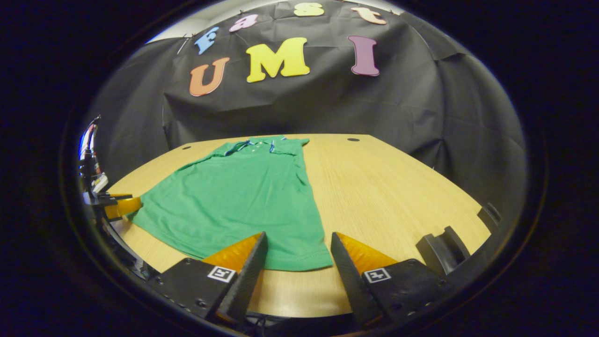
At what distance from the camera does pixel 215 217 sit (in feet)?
0.615

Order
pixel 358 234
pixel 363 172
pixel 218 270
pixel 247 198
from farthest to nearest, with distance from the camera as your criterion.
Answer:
pixel 363 172 > pixel 247 198 > pixel 358 234 > pixel 218 270

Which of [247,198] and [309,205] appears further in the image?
[247,198]

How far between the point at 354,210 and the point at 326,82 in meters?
0.685

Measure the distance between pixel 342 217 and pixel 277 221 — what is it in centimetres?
8.8

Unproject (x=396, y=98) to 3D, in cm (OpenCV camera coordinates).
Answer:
(47.3, -41.8, 53.8)

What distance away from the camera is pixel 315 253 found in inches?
5.38

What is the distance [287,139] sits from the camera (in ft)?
1.933

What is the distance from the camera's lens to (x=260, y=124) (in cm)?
74.2

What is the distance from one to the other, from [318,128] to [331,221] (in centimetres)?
64.3

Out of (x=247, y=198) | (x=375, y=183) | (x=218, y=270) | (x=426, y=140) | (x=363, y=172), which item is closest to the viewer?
(x=218, y=270)

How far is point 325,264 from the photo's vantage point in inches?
4.82

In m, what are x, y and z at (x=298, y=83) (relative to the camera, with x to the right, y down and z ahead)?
(-0.011, -0.499, 0.610)

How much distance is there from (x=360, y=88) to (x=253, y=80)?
55.3cm

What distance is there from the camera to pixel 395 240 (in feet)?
0.459

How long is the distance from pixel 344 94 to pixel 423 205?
0.660m

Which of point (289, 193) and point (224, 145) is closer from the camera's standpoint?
point (289, 193)

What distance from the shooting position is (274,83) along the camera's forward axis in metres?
0.626

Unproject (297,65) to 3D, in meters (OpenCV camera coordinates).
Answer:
(-0.018, -0.607, 0.563)

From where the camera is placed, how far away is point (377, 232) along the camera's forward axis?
158 millimetres

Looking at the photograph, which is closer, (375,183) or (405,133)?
(375,183)

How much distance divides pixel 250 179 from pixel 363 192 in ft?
0.719

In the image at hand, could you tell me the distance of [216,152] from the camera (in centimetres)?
46.1
